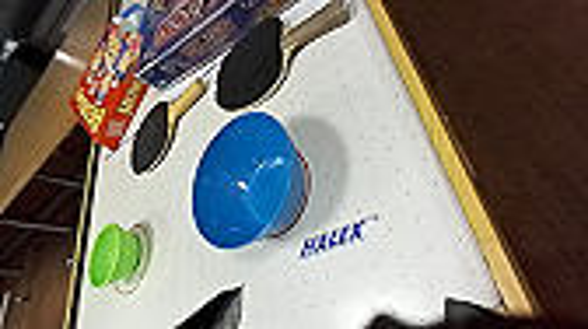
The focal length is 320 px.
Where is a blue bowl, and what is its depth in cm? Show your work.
Pixel: (246, 180)
Edges: (221, 134), (269, 231)
Size in pixels = √((269 − 221)² + (231 − 134)²) = 108 px
Physical size ≈ 13.5 cm
Distance = focal length × physical size ÷ size in pixels = 320 × 13.5 ÷ 108 = 40.0 cm
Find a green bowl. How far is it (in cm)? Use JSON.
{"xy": [113, 253], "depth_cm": 54.3}
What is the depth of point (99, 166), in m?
0.79
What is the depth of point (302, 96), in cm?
41.3
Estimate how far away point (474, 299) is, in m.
0.23
